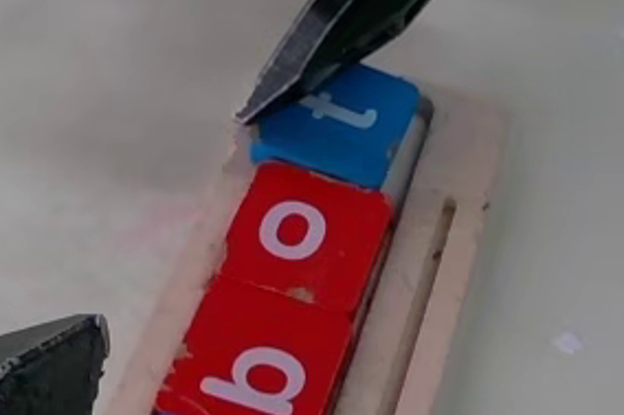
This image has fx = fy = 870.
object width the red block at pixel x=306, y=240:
3 centimeters.
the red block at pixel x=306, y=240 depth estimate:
18 centimeters.
